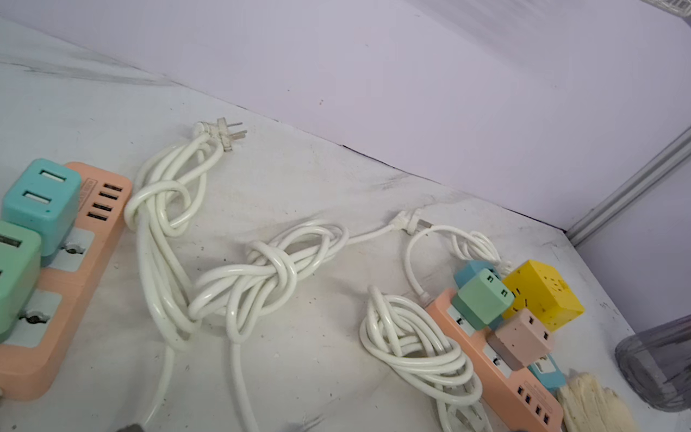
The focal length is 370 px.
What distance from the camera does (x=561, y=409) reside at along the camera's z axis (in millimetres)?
372

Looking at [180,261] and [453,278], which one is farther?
[453,278]

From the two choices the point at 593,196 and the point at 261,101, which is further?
the point at 593,196

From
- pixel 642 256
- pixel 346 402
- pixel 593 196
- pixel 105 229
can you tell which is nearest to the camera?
pixel 105 229

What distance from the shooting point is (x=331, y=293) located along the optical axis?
0.363 m

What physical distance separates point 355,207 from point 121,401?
333mm

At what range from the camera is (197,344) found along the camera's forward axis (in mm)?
259

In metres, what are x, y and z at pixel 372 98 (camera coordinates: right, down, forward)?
(0.036, -0.153, 0.531)

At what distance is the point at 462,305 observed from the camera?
38.8 cm

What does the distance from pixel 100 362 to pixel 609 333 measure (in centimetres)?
71.4

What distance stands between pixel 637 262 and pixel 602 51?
39.8cm

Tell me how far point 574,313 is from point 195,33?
0.520m

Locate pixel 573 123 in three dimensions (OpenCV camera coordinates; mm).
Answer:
(377, -142, 640)

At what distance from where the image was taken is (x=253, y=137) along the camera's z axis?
0.476m

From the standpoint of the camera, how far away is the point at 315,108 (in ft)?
1.726

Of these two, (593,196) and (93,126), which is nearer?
(93,126)

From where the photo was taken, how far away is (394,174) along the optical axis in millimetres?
606

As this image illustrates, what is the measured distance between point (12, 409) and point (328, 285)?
0.249 meters

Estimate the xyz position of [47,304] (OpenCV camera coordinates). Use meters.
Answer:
(-0.174, 0.048, 0.201)

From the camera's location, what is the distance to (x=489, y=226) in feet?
2.156

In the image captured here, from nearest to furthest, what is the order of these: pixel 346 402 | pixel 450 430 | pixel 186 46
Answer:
pixel 346 402 → pixel 450 430 → pixel 186 46

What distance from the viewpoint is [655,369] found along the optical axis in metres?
0.522

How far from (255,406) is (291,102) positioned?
0.379 metres
